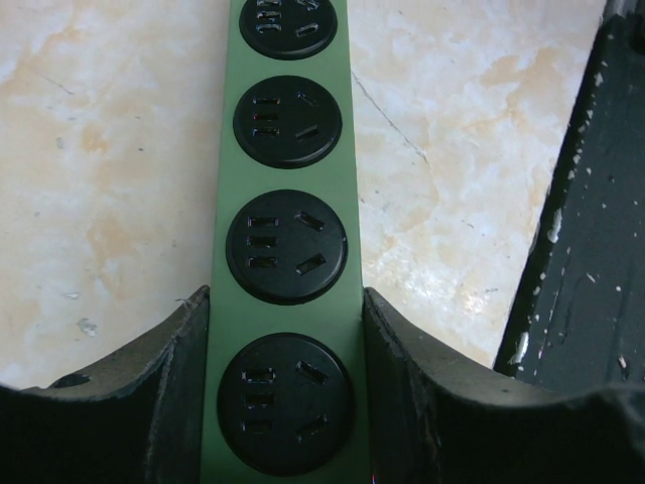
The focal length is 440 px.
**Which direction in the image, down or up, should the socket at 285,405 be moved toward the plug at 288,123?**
up

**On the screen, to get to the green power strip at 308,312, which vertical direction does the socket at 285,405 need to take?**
up

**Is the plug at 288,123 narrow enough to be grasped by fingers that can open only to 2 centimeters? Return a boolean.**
false

